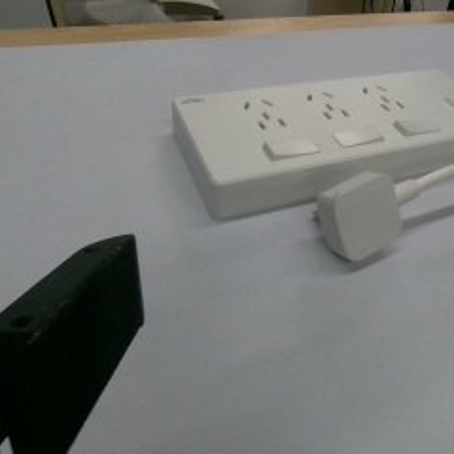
> From what you can see, is the plug too wide to fit between fingers opened to 3 in?
No.
> Would a person carrying the plug over to the power strip have to move it toward the right or the left side of the photo?
Left.
> Would a person carrying the switch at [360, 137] over to the power strip have to move it toward the right or the left side of the photo?
Left.
